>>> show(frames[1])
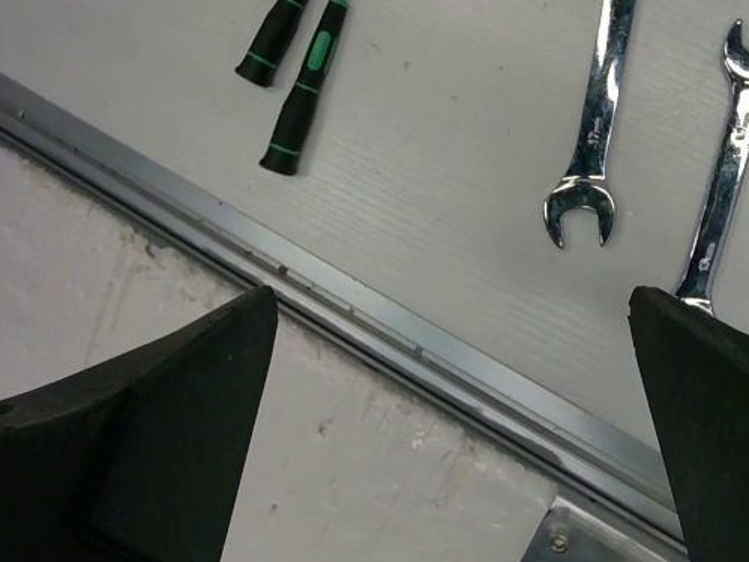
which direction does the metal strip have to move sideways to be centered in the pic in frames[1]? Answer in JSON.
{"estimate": "left"}
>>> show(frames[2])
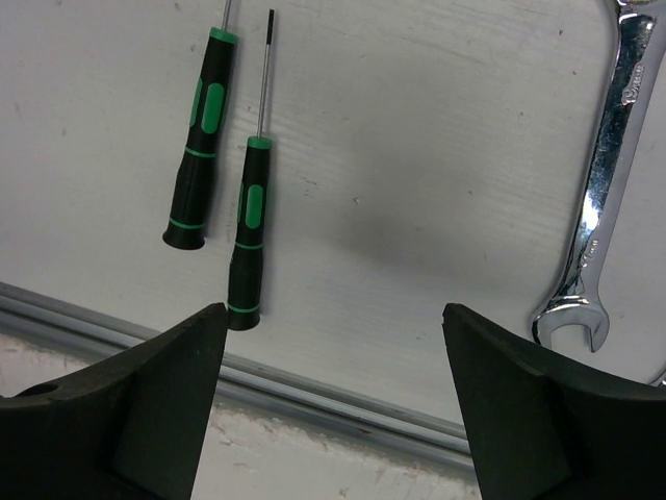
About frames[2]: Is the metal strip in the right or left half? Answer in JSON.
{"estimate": "left"}
